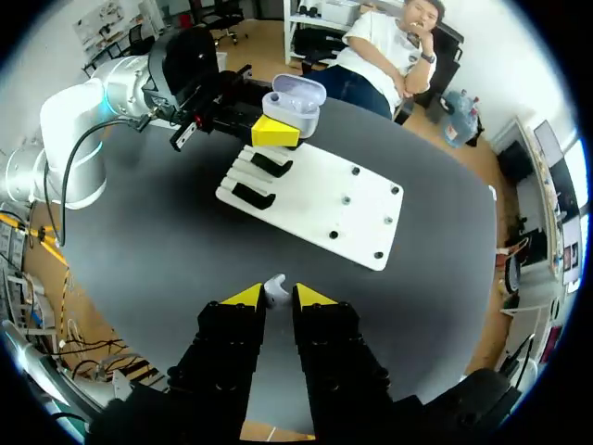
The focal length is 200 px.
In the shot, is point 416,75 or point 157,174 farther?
point 416,75

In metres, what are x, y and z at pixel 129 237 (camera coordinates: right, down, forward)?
(-0.301, 0.042, 0.288)

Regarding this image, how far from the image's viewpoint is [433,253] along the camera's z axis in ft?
0.936

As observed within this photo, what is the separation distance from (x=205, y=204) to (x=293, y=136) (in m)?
0.213

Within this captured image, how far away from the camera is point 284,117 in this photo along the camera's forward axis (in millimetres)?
148

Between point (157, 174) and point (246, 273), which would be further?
point (157, 174)

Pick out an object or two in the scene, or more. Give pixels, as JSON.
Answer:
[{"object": "white earbud", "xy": [274, 287]}]

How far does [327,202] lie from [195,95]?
0.239m

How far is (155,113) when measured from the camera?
0.162 meters

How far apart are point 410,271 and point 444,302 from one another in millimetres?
118

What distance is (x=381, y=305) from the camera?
0.262 m

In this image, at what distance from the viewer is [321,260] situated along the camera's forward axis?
28.5 centimetres

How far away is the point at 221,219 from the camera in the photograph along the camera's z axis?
0.996 feet

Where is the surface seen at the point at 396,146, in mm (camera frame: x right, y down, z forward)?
(237, -151, 355)

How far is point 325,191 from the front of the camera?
312mm

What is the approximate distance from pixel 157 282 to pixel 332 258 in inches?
11.47

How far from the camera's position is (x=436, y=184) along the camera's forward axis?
0.330m

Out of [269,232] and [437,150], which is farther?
[437,150]
